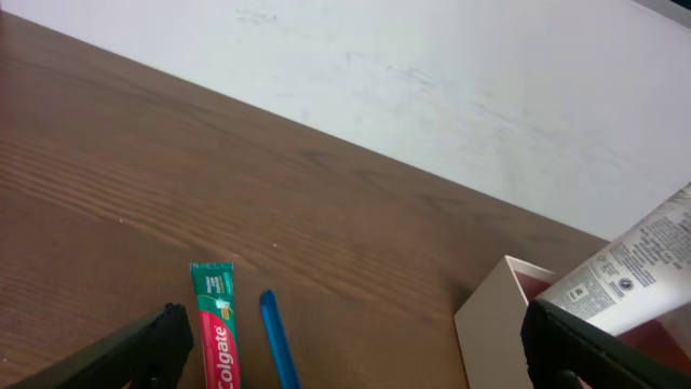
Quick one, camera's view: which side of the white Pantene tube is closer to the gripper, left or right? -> left
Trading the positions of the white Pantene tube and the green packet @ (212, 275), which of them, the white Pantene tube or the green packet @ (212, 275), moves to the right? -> the green packet
